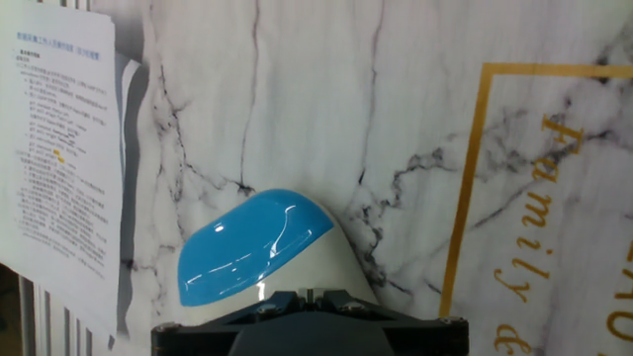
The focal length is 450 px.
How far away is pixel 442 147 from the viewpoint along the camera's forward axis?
0.797 feet

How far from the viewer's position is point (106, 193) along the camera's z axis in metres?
0.41

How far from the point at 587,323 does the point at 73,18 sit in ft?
1.46

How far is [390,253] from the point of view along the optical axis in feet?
0.89

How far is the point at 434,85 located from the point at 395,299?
130 mm

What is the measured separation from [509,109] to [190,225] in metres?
0.26

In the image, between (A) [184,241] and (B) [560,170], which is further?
(A) [184,241]

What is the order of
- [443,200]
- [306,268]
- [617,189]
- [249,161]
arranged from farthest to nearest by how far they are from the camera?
1. [249,161]
2. [306,268]
3. [443,200]
4. [617,189]

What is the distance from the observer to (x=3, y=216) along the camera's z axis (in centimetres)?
51.8

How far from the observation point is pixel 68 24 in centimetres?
40.2

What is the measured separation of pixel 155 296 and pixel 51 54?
24.9 centimetres

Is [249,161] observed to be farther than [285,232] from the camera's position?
Yes

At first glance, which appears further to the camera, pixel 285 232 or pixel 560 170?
pixel 285 232

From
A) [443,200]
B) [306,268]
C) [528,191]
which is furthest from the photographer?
[306,268]

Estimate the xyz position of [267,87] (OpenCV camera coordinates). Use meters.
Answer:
(-0.035, -0.058, 0.300)

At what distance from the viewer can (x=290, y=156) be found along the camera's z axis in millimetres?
300

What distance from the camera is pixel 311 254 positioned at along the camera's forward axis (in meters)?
0.27

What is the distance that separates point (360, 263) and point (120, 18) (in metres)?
0.28

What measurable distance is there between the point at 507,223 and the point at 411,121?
74 mm

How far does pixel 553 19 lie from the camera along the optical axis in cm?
20.6

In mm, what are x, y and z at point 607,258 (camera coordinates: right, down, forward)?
(135, 40, 210)

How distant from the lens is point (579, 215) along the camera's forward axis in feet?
0.70

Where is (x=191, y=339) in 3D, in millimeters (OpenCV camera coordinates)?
(-31, 41, 110)
